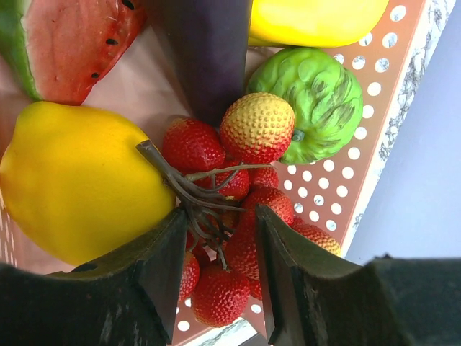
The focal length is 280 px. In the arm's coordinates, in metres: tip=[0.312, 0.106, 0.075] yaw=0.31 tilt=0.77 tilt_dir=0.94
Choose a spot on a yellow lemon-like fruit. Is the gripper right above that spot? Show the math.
Yellow lemon-like fruit: at (82, 192)
Going straight down, the gripper lands at: (216, 208)
Gap right in the picture ≈ -0.060 m
Gap up in the picture ≈ 0.031 m
Picture right, in the arm's axes = (cos(yaw), sin(yaw)) = (cos(0.31), sin(0.31)) = (0.952, 0.305)
Picture up, in the arm's axes = (-sin(yaw), cos(yaw)) = (-0.305, 0.952)
Move = gap right × picture right + gap up × picture up = -0.060 × (0.952, 0.305) + 0.031 × (-0.305, 0.952) = (-0.067, 0.011) m
New position = tip + move = (0.312, 0.106) + (-0.067, 0.011) = (0.245, 0.117) m
Distance to move = √((-0.067)² + 0.011²) = 0.068 m
Lined up (within 0.02 m)? 0.068 ≥ 0.02, so no
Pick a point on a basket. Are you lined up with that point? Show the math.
Basket: at (324, 189)
Going straight down, the gripper lands at: (216, 208)
Gap right in the picture ≈ 0.102 m
Gap up in the picture ≈ -0.024 m (as if seen from straight overhead; perspective puts the point's pixel above the landing spot)
Picture right, in the arm's axes = (cos(yaw), sin(yaw)) = (cos(0.31), sin(0.31)) = (0.952, 0.305)
Picture up, in the arm's axes = (-sin(yaw), cos(yaw)) = (-0.305, 0.952)
Move = gap right × picture right + gap up × picture up = 0.102 × (0.952, 0.305) + (-0.024) × (-0.305, 0.952) = (0.104, 0.008) m
New position = tip + move = (0.312, 0.106) + (0.104, 0.008) = (0.416, 0.114) m
Distance to move = √(0.104² + 0.008²) = 0.104 m
Lined up (within 0.02 m)? 0.104 ≥ 0.02, so no
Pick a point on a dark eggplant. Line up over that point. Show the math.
Dark eggplant: at (202, 34)
Going straight down, the gripper lands at: (216, 208)
Gap right in the picture ≈ -0.008 m
Gap up in the picture ≈ 0.083 m
Picture right, in the arm's axes = (cos(yaw), sin(yaw)) = (cos(0.31), sin(0.31)) = (0.952, 0.305)
Picture up, in the arm's axes = (-sin(yaw), cos(yaw)) = (-0.305, 0.952)
Move = gap right × picture right + gap up × picture up = -0.008 × (0.952, 0.305) + 0.083 × (-0.305, 0.952) = (-0.033, 0.077) m
New position = tip + move = (0.312, 0.106) + (-0.033, 0.077) = (0.279, 0.183) m
Distance to move = √((-0.033)² + 0.077²) = 0.084 m
Lined up before the move (within 0.02 m)? 0.084 ≥ 0.02, so no
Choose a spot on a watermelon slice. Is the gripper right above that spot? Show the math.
Watermelon slice: at (61, 45)
Going straight down, the gripper lands at: (216, 208)
Gap right in the picture ≈ -0.051 m
Gap up in the picture ≈ 0.081 m
Picture right, in the arm's axes = (cos(yaw), sin(yaw)) = (cos(0.31), sin(0.31)) = (0.952, 0.305)
Picture up, in the arm's axes = (-sin(yaw), cos(yaw)) = (-0.305, 0.952)
Move = gap right × picture right + gap up × picture up = -0.051 × (0.952, 0.305) + 0.081 × (-0.305, 0.952) = (-0.073, 0.062) m
New position = tip + move = (0.312, 0.106) + (-0.073, 0.062) = (0.239, 0.168) m
Distance to move = √((-0.073)² + 0.062²) = 0.096 m
Lined up (within 0.02 m)? 0.096 ≥ 0.02, so no
